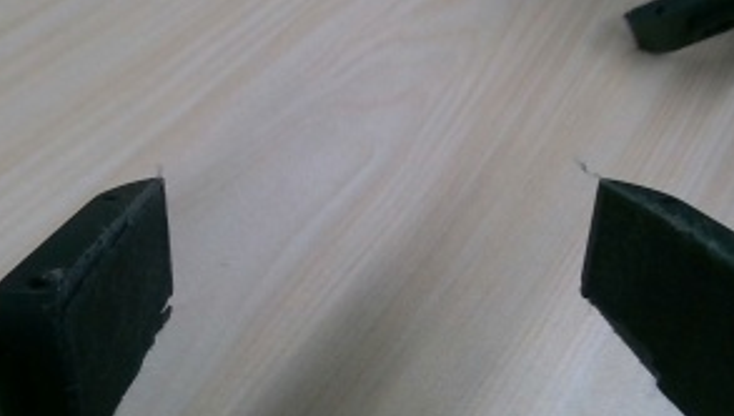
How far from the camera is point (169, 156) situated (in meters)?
0.175

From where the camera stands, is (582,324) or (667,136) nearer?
(582,324)

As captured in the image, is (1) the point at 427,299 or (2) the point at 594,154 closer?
(1) the point at 427,299

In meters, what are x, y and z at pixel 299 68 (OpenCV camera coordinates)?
(-0.025, -0.051, 0.196)

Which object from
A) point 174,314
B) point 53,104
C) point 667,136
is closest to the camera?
point 174,314

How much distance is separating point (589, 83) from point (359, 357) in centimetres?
13.3

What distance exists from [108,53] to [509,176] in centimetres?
15.0

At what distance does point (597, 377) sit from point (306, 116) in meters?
0.120

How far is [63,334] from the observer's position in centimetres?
6.2

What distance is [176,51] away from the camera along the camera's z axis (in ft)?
0.635

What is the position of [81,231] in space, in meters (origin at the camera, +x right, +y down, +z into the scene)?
(-0.040, 0.003, 0.073)

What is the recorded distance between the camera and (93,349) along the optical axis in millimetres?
69

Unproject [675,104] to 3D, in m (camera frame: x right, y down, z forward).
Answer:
(0.114, -0.039, 0.207)

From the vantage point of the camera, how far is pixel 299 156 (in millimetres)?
181

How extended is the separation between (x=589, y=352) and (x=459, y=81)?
100 millimetres

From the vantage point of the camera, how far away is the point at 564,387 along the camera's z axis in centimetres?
15.9

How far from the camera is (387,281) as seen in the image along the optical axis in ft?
0.544

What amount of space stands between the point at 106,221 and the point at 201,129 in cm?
11.1

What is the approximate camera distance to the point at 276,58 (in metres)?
0.197

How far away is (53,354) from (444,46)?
0.584 feet

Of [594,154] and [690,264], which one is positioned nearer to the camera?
[690,264]

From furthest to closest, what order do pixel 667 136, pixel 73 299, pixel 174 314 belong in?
pixel 667 136, pixel 174 314, pixel 73 299

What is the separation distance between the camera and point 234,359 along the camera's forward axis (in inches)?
5.96
